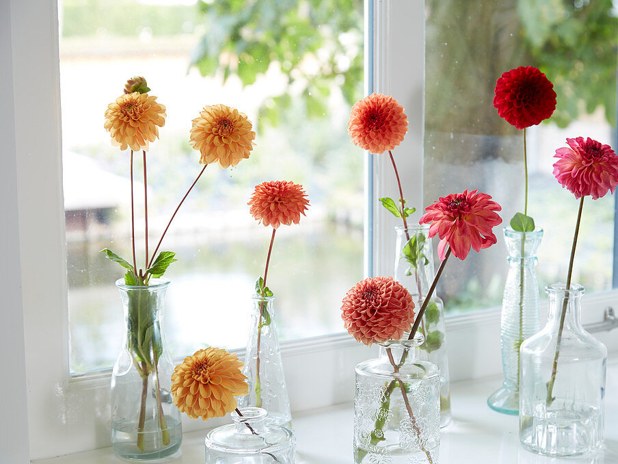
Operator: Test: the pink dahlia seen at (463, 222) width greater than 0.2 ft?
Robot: Yep.
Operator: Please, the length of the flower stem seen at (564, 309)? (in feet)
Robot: 0.7
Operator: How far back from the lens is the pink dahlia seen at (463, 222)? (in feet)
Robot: 3.6
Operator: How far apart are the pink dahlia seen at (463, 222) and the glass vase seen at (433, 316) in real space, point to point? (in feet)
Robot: 0.7
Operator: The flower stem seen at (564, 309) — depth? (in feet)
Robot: 4.0
